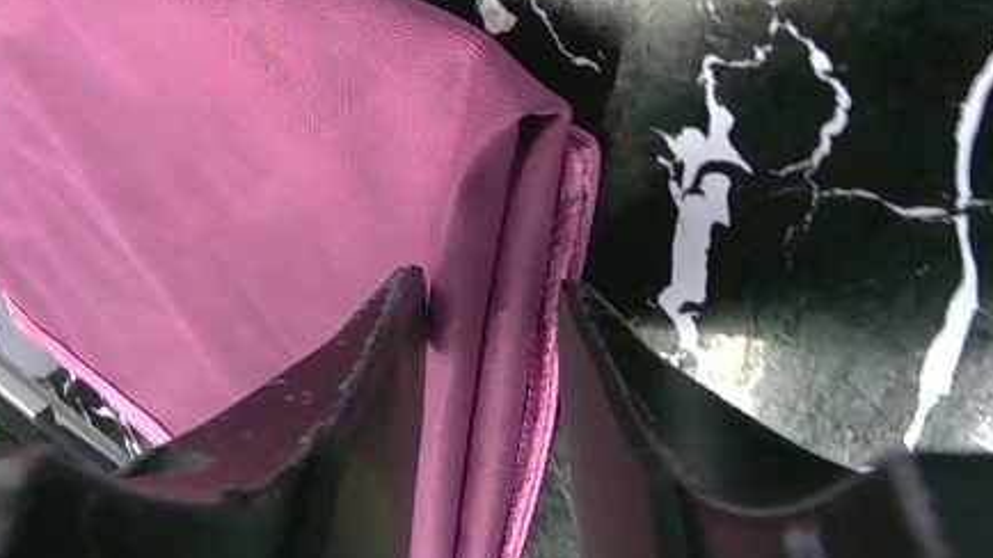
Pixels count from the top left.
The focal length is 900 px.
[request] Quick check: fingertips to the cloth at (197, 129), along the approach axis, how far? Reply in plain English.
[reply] Approximately 1.9 inches.
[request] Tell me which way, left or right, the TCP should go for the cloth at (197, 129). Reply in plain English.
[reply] I'm going with left.
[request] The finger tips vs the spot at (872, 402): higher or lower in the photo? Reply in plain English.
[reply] In the photo, the finger tips appear higher than the spot at (872, 402).
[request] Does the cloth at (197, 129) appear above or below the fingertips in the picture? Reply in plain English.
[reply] The cloth at (197, 129) appears above the fingertips in the picture.
